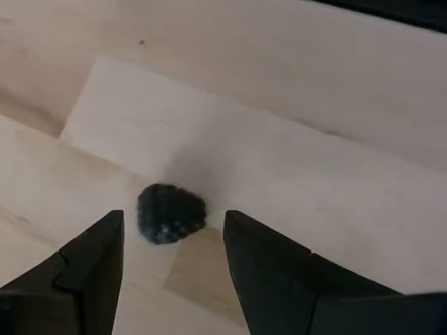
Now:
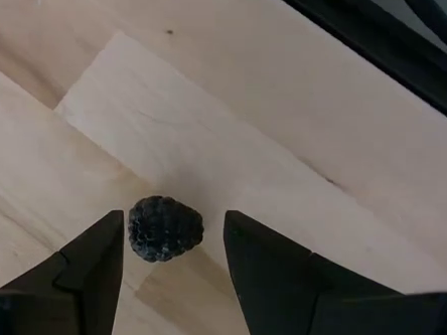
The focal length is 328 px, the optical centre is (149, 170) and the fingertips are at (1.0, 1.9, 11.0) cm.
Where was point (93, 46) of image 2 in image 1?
[80, 76]
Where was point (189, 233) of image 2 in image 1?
[193, 219]
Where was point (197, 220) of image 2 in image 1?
[200, 206]
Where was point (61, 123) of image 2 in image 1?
[68, 147]
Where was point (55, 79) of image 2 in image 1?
[57, 113]
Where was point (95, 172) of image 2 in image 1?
[104, 182]
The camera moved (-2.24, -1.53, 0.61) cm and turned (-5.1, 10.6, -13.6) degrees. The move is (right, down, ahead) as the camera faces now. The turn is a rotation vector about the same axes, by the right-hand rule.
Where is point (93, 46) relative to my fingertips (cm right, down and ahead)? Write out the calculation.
Same point in image 1: (80, 76)
Lens distortion: small
Corrected for the turn = (80, 76) rotated by (5.1, -10.6, 13.6) degrees = (41, 15)
Parallax in x = 41 - 93 = -52 px
Pixels from centre = 41 - 149 = -108 px
Depth = (focal length · move right - pixels from centre · move ahead) / parallax = (328 · (-2.24) - (-108) · 0.61) / (-52) = (-734.72 - (-65.88)) / (-52) = -668.84 / (-52) = 12.9 cm
Right of the camera = (x - centre x) · depth / focal length = (93 - 149) · 12.9 / 328 = -2.2 cm
Down from the camera = (y - centre y) · depth / focal length = (46 - 170) · 12.9 / 328 = -4.9 cm
From the fingertips = (right, down, depth) - fingertips = (-2.2, -4.9, 12.9) - (1.0, 1.9, 11.0) = (-3.2, -6.8, 1.9) cm
Between the fingers? no
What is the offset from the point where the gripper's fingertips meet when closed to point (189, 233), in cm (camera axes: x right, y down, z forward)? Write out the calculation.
Same point in image 1: (193, 219)
Lens distortion: small
Corrected for the turn = (193, 219) rotated by (5.1, -10.6, 13.6) degrees = (123, 191)
Parallax in x = 123 - 189 = -66 px
Pixels from centre = 123 - 149 = -26 px
Depth = (focal length · move right - pixels from centre · move ahead) / parallax = (328 · (-2.24) - (-26) · 0.61) / (-66) = (-734.72 - (-15.86)) / (-66) = -718.86 / (-66) = 10.9 cm
Right of the camera = (x - centre x) · depth / focal length = (189 - 149) · 10.9 / 328 = 1.3 cm
Down from the camera = (y - centre y) · depth / focal length = (233 - 170) · 10.9 / 328 = 2.1 cm
From the fingertips = (right, down, depth) - fingertips = (1.3, 2.1, 10.9) - (1.0, 1.9, 11.0) = (0.3, 0.2, -0.1) cm
Between the fingers? yes
